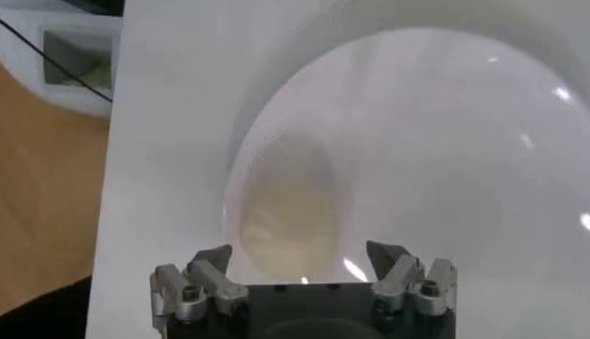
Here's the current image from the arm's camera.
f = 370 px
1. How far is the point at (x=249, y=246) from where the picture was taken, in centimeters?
Seen from the camera, the point at (x=249, y=246) lies at a depth of 30.2 cm.
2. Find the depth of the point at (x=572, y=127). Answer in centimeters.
Measured from the camera, the point at (x=572, y=127) is 29.5 cm away.
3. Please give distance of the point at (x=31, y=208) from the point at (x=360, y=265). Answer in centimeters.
The estimated distance from the point at (x=360, y=265) to the point at (x=31, y=208) is 122.1 cm.
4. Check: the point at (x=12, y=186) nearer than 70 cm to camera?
No.
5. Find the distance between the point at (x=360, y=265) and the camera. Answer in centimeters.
By my estimate, the point at (x=360, y=265) is 31.4 cm from the camera.
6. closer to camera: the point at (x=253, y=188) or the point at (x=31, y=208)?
Between the point at (x=253, y=188) and the point at (x=31, y=208), the lens is nearest to the point at (x=253, y=188).
